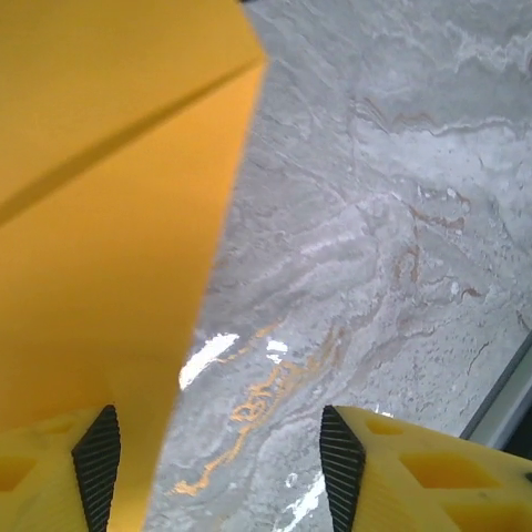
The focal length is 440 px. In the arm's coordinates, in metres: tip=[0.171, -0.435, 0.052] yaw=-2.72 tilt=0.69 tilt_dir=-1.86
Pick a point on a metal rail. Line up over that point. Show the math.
Metal rail: pixel (519, 378)
Going straight down, the gripper lands at: (158, 394)
Error right in the image: about 0.185 m
Error up in the image: about -0.012 m (as if seen from straight overhead; perspective puts the point's pixel above the landing spot)
Image right, in the arm's axes = (cos(yaw), sin(yaw)) = (cos(-2.72), sin(-2.72)) = (-0.912, -0.409)
Image up, in the arm's axes = (-sin(yaw), cos(yaw)) = (0.409, -0.912)
Move = error right * image right + error up * image up = 0.185 * (-0.912, -0.409) + (-0.012) * (0.409, -0.912) = (-0.174, -0.065) m
Goal = tip + move = (0.171, -0.435) + (-0.174, -0.065) = (-0.003, -0.500) m
Length of the move = sqrt((-0.174)^2 + (-0.065)^2) = 0.186 m
Lined up already (within 0.02 m)? 0.186 >= 0.02, so no
